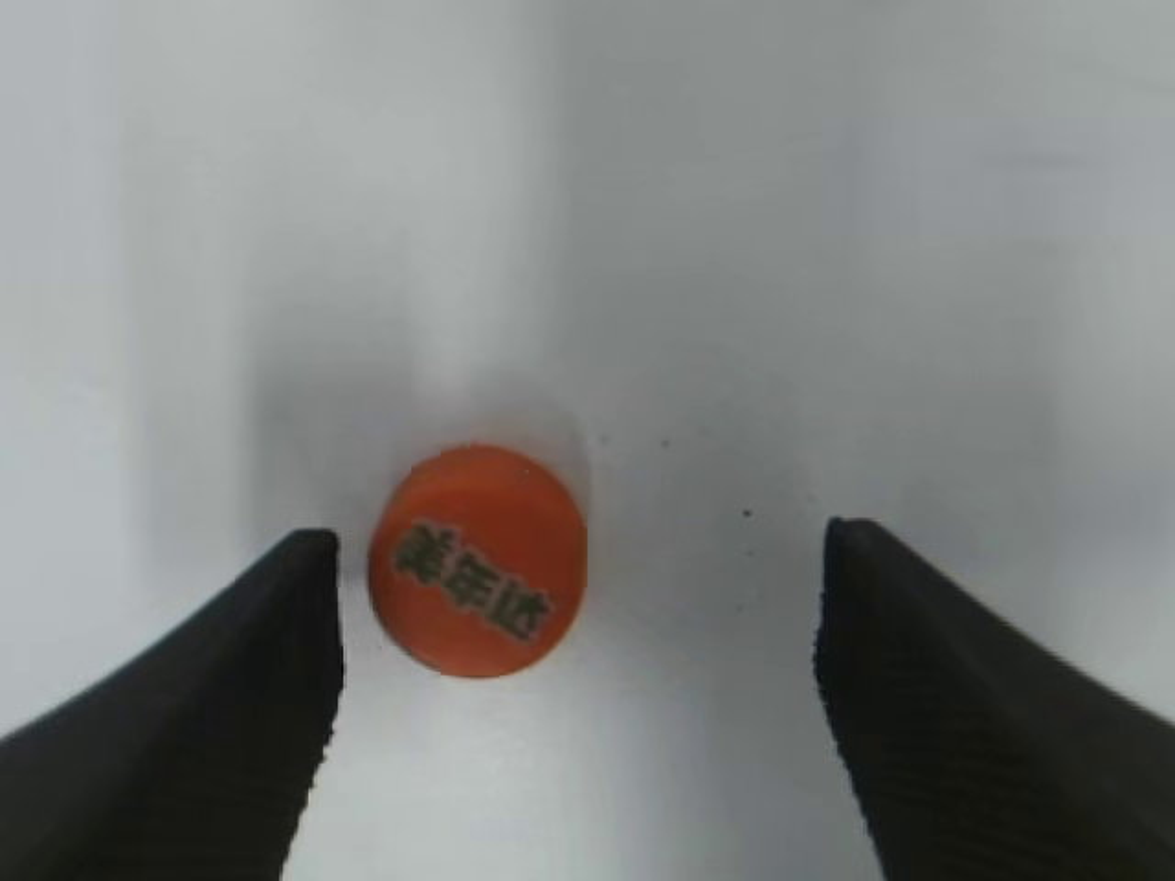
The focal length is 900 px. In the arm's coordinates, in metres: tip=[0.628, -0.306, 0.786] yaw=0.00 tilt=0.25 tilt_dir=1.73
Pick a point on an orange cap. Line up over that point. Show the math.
Orange cap: at (480, 560)
Going straight down, the gripper lands at: (583, 596)
Error right in the image ≈ -0.011 m
Error up in the image ≈ 0.011 m
Image right, in the arm's axes = (cos(yaw), sin(yaw)) = (cos(0.00), sin(0.00)) = (1.000, 0.000)
Image up, in the arm's axes = (-sin(yaw), cos(yaw)) = (0.000, 1.000)
Move = error right * image right + error up * image up = -0.011 * (1.000, 0.000) + 0.011 * (0.000, 1.000) = (-0.011, 0.011) m
Goal = tip + move = (0.628, -0.306) + (-0.011, 0.011) = (0.617, -0.295) m
Distance to move = sqrt((-0.011)^2 + 0.011^2) = 0.016 m
Lined up before moving (within 0.02 m)? 0.016 < 0.02, so yes
